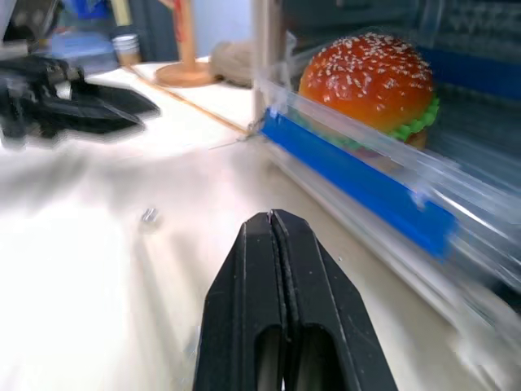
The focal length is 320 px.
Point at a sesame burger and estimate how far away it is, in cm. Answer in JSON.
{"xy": [370, 81], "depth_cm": 20.9}
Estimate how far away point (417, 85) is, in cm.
21.3
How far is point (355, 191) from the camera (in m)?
0.183
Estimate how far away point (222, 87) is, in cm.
53.2
